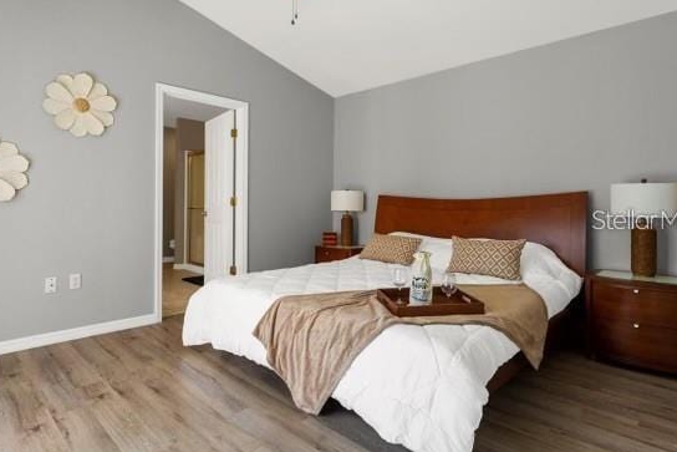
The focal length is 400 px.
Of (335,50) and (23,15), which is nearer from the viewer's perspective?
(23,15)

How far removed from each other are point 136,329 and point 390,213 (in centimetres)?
272

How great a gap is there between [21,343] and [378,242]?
2.94 meters

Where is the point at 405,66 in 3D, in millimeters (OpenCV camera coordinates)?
(692, -1657, 4085)

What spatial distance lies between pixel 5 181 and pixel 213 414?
7.53ft

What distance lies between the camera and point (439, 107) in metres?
4.08

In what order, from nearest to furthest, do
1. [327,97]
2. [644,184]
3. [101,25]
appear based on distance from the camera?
[644,184] → [101,25] → [327,97]

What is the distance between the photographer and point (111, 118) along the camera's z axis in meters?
3.28

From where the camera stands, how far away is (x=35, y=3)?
291 cm

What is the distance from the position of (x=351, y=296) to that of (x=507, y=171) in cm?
222

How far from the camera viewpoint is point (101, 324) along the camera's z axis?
3303 mm

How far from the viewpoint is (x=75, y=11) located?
307cm

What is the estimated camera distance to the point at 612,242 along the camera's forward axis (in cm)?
312

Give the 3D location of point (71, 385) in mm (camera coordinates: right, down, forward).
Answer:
(-1602, 955, 2378)

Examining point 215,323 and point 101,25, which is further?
point 101,25

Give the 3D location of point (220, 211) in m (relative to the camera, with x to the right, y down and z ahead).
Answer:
(-1.34, -0.17, 4.50)

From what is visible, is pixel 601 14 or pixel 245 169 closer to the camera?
pixel 601 14

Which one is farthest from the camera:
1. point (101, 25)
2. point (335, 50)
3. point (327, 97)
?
point (327, 97)

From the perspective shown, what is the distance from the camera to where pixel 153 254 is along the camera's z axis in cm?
359

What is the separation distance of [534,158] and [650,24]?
1.22 metres

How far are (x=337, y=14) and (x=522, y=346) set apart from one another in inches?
120

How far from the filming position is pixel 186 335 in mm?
2839

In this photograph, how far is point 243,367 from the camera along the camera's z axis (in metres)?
2.64
